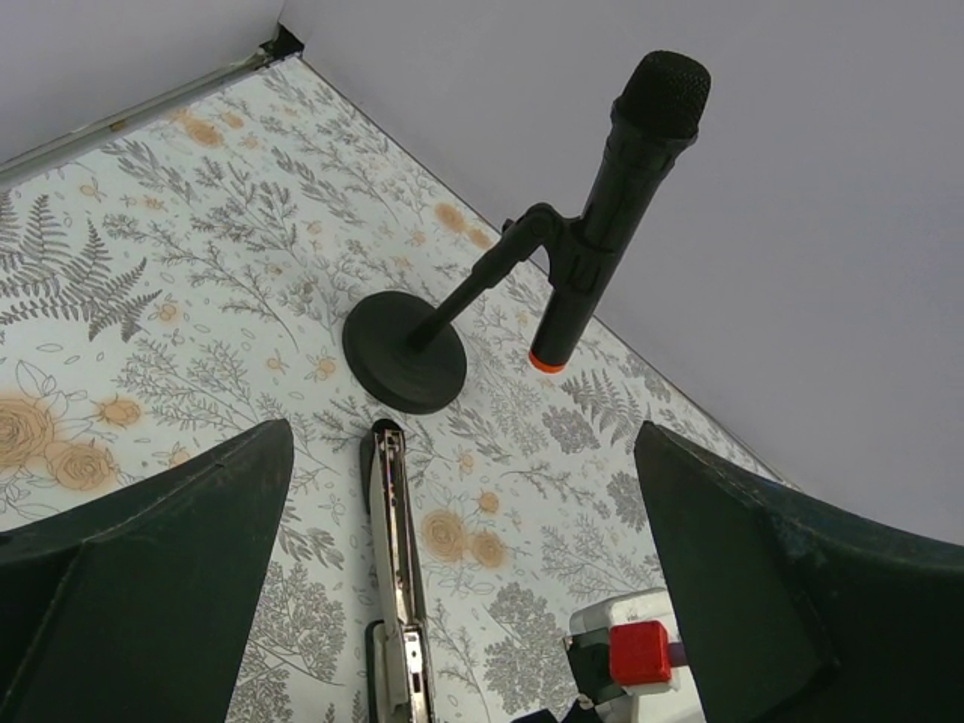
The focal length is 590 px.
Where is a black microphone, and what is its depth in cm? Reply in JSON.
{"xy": [657, 112], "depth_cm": 30.8}
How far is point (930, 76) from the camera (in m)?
0.492
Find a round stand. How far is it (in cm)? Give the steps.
Location: (416, 383)
Edges: (356, 305), (451, 400)
Span in pixels = √((451 - 356)² + (400 - 305)²) = 134 px
Real span ≈ 11.1 cm
Distance = focal length · real span / span in pixels = 590 · 11.1 / 134 = 48.9 cm
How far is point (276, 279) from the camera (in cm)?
47.1
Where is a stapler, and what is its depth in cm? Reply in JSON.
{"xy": [396, 640], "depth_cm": 35.8}
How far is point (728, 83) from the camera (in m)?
0.543
